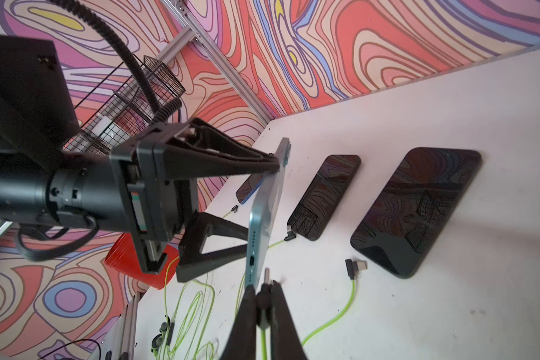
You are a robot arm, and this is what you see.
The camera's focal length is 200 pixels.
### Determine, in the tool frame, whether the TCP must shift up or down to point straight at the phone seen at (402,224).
Down

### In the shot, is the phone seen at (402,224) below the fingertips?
No

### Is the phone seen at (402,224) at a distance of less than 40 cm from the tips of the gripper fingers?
Yes

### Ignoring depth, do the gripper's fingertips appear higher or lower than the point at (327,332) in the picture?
Higher

